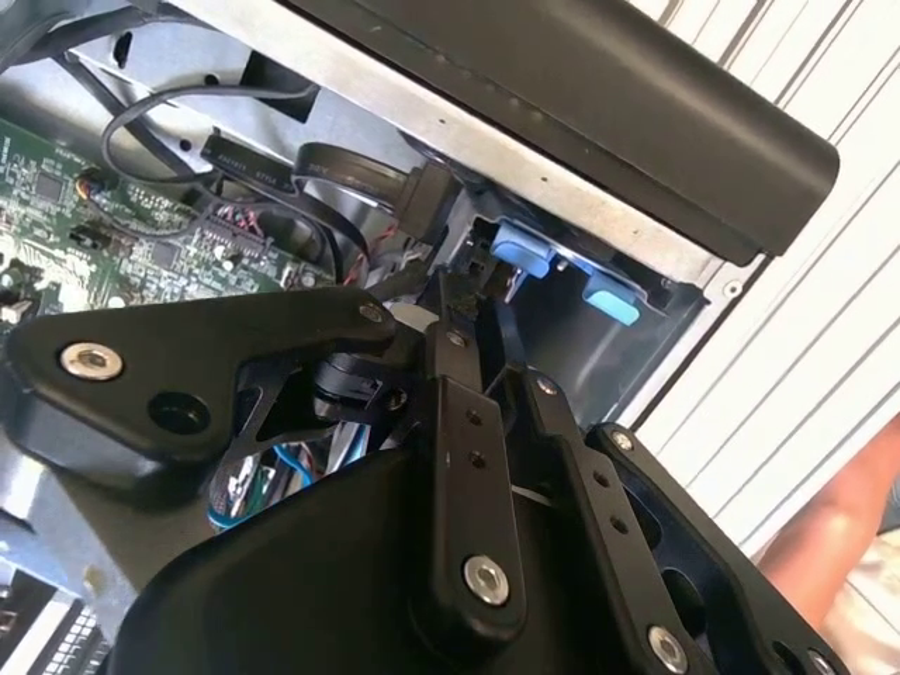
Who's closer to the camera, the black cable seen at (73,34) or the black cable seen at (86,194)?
The black cable seen at (73,34)

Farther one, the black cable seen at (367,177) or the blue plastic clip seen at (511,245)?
The blue plastic clip

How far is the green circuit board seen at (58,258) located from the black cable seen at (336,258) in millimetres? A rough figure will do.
Around 144 mm

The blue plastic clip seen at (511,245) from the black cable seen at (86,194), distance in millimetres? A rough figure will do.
Around 217 mm

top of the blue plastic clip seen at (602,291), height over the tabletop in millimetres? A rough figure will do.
Around 161 mm

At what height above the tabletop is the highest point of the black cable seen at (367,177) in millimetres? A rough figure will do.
Around 190 mm

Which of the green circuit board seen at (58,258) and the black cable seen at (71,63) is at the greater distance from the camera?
The green circuit board

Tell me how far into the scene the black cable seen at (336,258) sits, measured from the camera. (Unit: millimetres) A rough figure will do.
Around 290 mm

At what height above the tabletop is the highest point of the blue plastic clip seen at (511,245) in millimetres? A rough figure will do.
Around 158 mm

